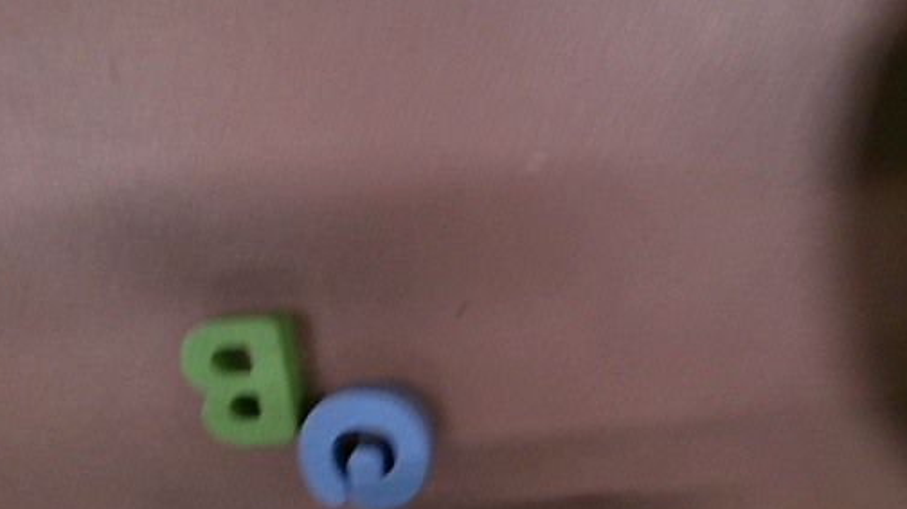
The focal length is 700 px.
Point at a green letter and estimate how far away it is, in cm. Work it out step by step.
Position in the image: (240, 358)
Edge pixels: (189, 379), (299, 379)
Apparent size = 299 - 189 = 110 px
True size ≈ 2.5 cm
Distance from the camera = focal length × true size / apparent size = 700 × 2.5 / 110 = 15.9 cm
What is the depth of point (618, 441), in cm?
17.2
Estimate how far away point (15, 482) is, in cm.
18.0
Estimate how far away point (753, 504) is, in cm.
17.4
